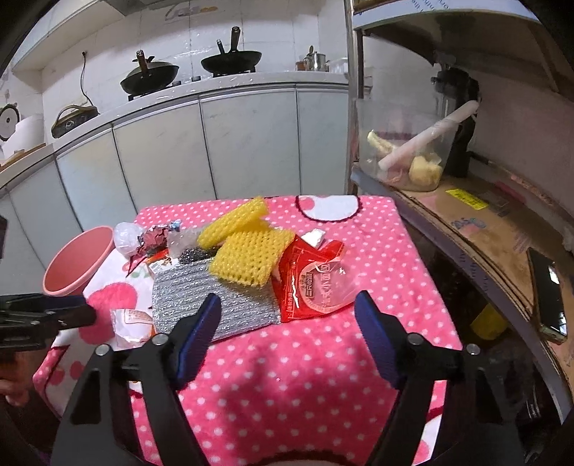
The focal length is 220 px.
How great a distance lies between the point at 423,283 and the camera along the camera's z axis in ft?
0.744

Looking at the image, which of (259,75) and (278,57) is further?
(278,57)

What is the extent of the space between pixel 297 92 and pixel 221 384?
96.4 cm

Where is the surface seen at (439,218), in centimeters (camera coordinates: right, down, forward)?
(24.3, -2.9, 29.4)

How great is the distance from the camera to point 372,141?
451 millimetres

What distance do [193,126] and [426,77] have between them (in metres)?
0.904

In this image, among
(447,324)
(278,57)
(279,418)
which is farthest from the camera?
(278,57)

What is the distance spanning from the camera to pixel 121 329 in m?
0.152

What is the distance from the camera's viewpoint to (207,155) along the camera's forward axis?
0.829 m

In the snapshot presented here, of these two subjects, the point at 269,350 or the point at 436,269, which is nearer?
the point at 269,350

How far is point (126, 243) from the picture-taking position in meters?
0.280

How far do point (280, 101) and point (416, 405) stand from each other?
960 millimetres

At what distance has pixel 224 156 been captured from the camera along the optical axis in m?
0.852

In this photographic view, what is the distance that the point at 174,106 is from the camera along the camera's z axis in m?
0.670

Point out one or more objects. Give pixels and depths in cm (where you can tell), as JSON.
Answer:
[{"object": "silver bubble mailer", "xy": [186, 295], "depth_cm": 19.5}, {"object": "red snack packet", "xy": [316, 283], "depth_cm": 23.4}, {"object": "yellow foam net", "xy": [250, 259]}]

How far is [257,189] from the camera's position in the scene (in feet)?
3.235

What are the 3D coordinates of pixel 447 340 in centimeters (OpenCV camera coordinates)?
(16.3, 10.6, 16.3)

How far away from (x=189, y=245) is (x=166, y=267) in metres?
0.043
